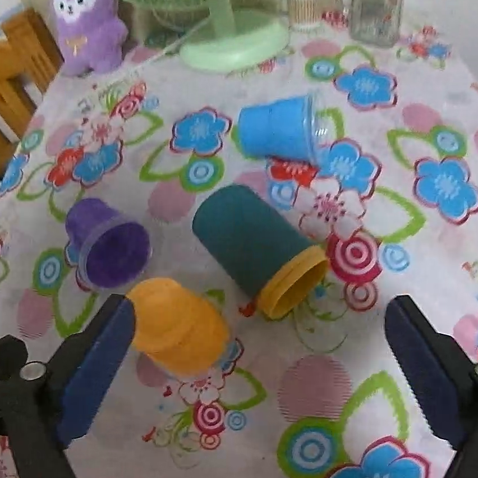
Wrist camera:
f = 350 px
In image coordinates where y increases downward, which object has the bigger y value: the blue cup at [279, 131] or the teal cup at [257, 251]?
the teal cup
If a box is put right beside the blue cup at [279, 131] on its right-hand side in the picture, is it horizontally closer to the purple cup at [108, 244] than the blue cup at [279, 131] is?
no
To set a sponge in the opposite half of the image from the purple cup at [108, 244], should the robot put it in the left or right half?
right
